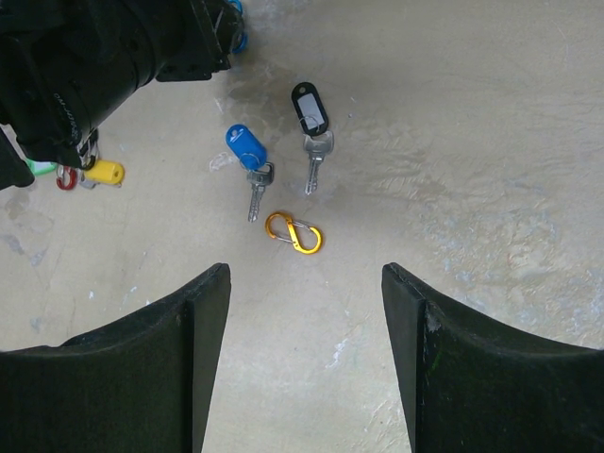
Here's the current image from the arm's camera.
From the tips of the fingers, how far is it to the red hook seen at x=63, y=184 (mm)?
357 millimeters
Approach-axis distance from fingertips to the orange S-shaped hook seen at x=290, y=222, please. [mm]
117 millimeters
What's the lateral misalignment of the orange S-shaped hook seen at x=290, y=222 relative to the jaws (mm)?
left: 14 millimeters
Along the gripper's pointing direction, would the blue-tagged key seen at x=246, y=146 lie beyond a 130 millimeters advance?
yep
